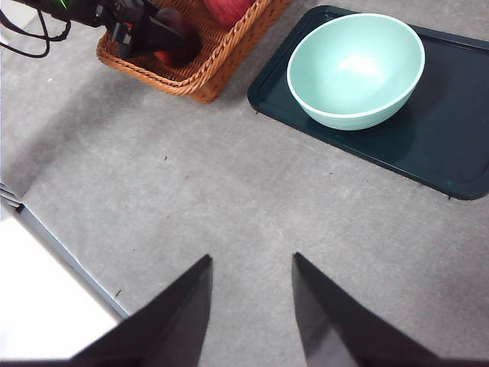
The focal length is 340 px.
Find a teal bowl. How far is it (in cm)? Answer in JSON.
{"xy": [355, 69], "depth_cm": 37.1}
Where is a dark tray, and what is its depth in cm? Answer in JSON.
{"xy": [433, 141], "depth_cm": 31.8}
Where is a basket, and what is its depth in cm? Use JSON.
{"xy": [201, 80], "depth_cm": 36.4}
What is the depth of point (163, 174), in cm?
40.5
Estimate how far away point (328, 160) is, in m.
0.348
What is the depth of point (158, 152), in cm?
42.2
